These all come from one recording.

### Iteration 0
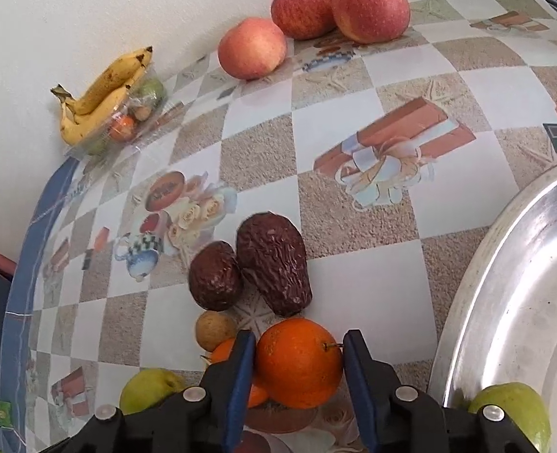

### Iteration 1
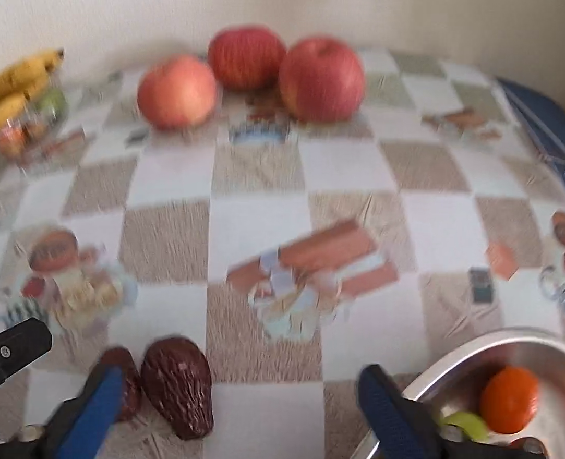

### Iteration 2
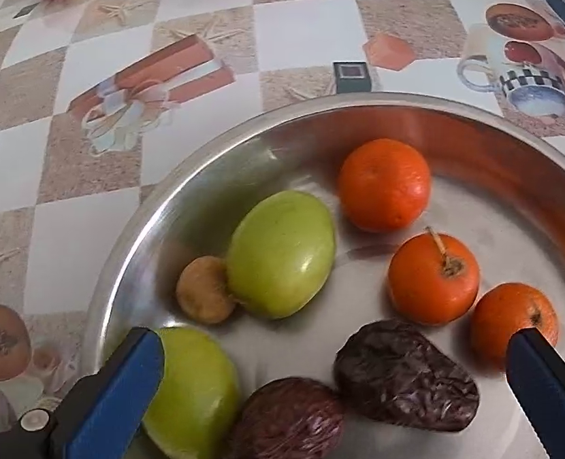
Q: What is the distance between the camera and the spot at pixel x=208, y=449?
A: 0.126 m
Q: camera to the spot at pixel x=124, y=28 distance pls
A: 0.246 m
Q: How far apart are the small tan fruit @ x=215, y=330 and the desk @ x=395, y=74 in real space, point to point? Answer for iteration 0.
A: 0.216 m
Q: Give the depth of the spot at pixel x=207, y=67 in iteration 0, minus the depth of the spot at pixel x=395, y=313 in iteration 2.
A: 0.217 m
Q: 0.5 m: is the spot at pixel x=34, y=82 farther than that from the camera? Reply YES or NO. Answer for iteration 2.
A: NO
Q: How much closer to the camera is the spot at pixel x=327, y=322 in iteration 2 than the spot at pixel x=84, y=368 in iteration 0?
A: 0.050 m
